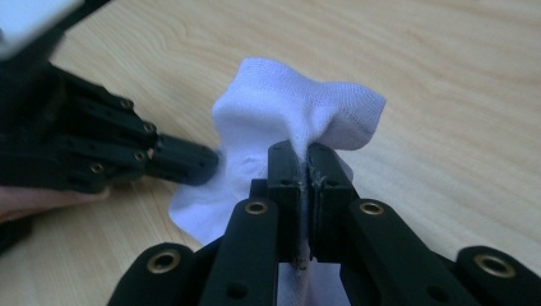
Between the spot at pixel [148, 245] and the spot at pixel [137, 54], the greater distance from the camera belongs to the spot at pixel [137, 54].
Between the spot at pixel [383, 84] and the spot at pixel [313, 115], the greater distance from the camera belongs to the spot at pixel [383, 84].
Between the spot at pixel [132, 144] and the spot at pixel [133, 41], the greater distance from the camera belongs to the spot at pixel [133, 41].
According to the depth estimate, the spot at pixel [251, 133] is 4.2 inches from the camera.
